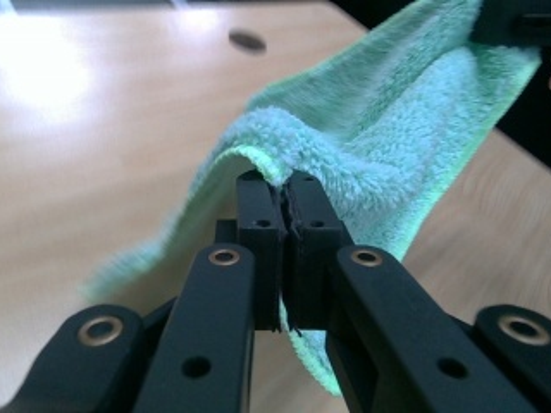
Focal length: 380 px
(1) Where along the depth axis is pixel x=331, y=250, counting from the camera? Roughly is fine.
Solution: ~8 centimeters
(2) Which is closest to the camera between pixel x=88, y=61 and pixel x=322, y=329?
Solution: Pixel x=322, y=329
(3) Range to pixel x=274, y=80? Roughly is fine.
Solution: ~41 centimeters
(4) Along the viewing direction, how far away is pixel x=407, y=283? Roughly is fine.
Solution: ~7 centimeters
